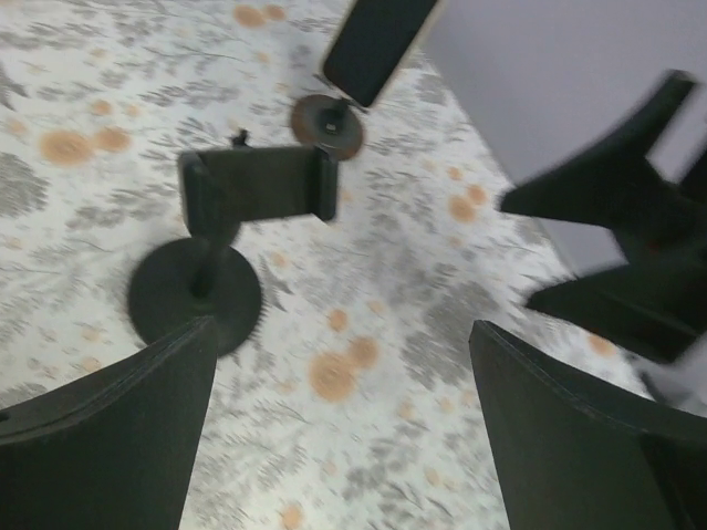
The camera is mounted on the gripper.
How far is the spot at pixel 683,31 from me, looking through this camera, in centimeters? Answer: 51.4 centimeters
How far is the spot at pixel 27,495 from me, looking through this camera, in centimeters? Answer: 6.2 centimeters
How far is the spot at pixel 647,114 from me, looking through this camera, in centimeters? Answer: 27.2 centimeters
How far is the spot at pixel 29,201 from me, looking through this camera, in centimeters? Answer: 39.0 centimeters
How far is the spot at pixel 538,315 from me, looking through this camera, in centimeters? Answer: 56.9 centimeters
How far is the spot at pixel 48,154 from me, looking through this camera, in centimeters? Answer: 41.4 centimeters
